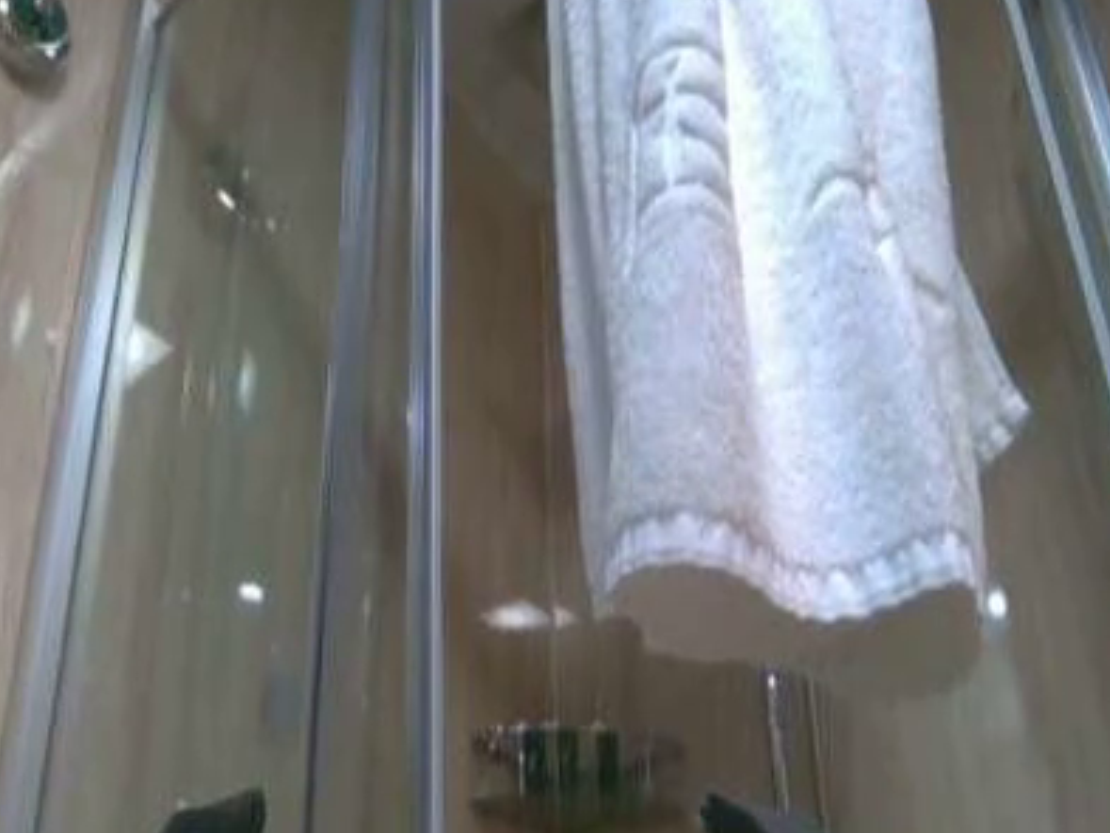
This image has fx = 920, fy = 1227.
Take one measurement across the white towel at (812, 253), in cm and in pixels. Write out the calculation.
True span ≈ 21.2 cm
Edges: (559, 264), (952, 247)
Apparent span = √((952 − 559)² + (264 − 247)²) = 393 px
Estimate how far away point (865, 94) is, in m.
0.502
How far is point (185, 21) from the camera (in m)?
1.099
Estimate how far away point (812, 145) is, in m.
0.455
